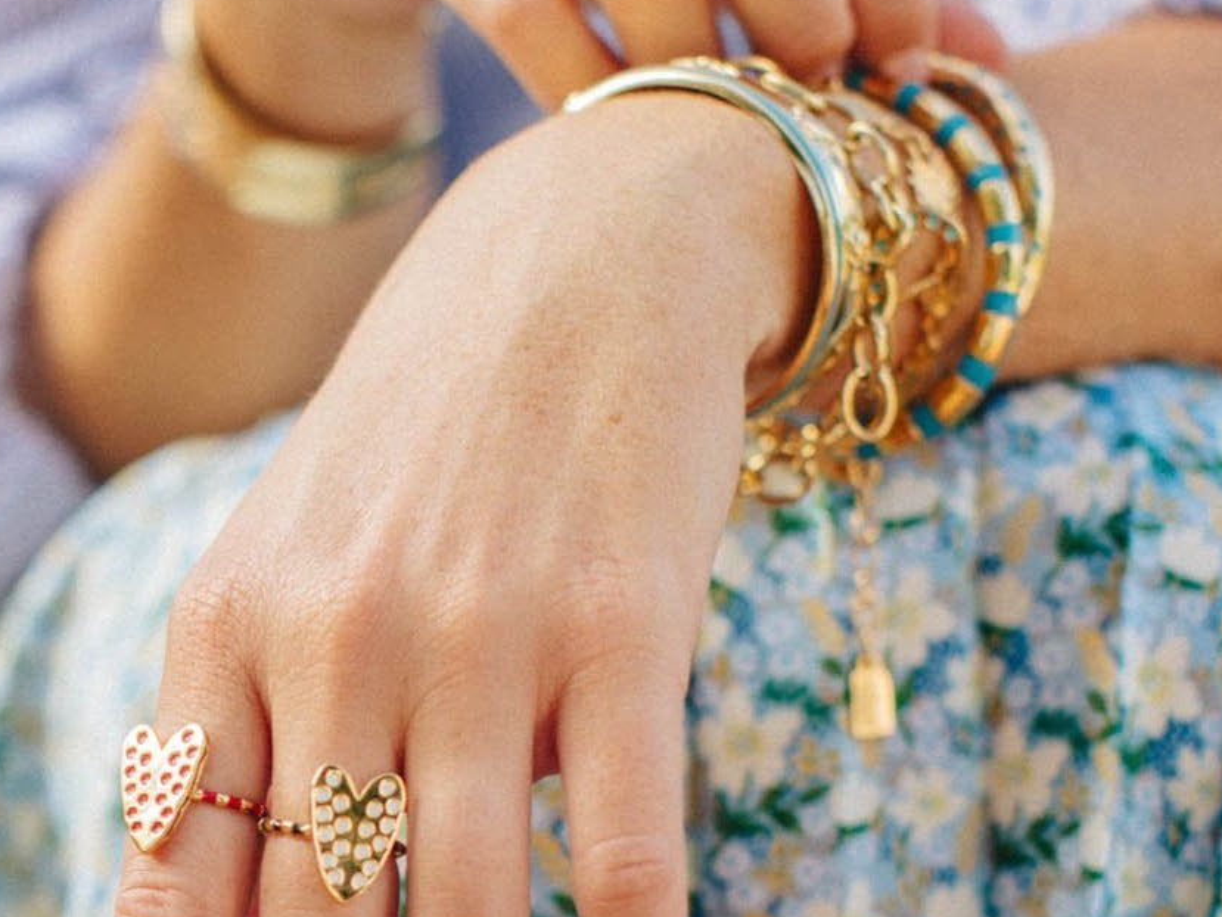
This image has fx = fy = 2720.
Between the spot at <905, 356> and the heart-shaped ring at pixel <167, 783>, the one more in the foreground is the heart-shaped ring at pixel <167, 783>.
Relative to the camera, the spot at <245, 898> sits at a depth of 37.0 cm.
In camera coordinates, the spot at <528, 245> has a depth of 38.7 cm.
